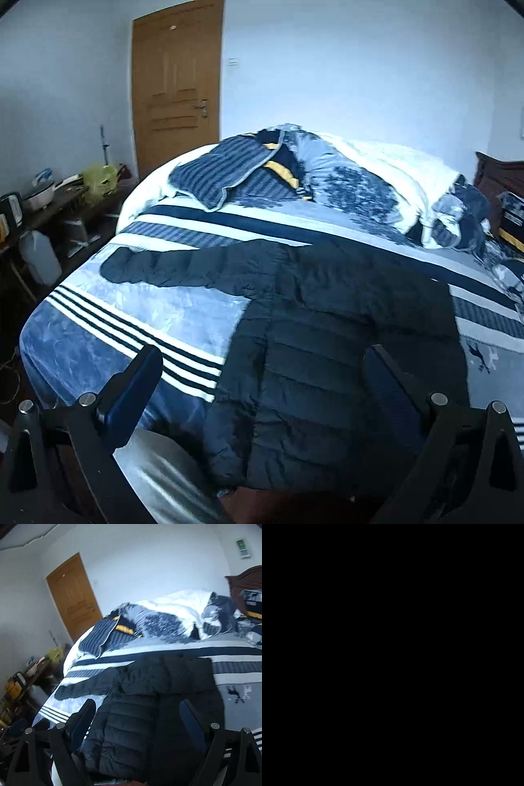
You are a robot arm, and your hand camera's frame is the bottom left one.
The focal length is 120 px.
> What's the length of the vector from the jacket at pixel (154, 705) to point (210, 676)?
roughly 27.3 centimeters
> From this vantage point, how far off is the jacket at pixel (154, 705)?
Close to 43.7 centimeters.
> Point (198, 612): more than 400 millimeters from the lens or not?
Yes.
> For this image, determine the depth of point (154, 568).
Roughly 160.1 centimeters.
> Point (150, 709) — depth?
Roughly 42.3 centimeters from the viewpoint.
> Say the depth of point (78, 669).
Roughly 100.5 centimeters.
